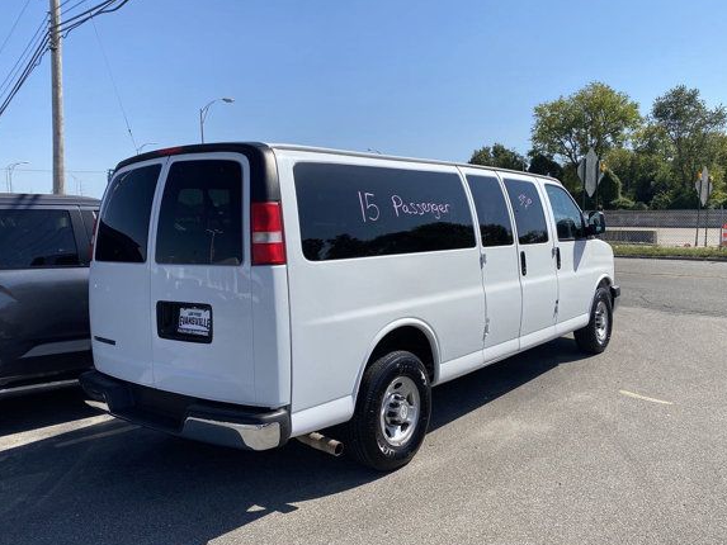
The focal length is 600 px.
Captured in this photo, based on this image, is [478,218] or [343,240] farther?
[478,218]

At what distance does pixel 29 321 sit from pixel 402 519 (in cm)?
359

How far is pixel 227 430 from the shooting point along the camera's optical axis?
11.0ft

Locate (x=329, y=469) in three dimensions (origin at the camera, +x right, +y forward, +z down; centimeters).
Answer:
(-25, 434, 143)

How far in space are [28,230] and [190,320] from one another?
2.62 metres

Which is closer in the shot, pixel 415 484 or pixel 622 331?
pixel 415 484

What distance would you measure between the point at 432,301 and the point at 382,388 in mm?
850

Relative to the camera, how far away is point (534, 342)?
234 inches

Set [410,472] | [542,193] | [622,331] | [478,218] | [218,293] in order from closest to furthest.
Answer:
[218,293], [410,472], [478,218], [542,193], [622,331]

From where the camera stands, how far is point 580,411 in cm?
542

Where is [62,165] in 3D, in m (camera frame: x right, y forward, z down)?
(-6.59, 13.29, -2.35)

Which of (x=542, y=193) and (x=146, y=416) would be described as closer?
(x=146, y=416)

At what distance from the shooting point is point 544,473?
411cm

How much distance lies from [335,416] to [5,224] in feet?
11.5

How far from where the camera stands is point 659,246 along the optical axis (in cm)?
2601

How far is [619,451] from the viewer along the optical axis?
4.47 m

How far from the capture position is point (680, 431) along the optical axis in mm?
4866

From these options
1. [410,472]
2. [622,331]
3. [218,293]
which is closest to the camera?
[218,293]

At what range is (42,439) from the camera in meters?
5.07

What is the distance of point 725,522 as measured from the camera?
3417mm

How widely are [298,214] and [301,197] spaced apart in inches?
5.2

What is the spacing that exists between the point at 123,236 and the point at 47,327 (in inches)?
64.0

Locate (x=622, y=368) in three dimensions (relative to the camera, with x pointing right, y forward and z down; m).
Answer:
(3.01, 6.89, 1.12)
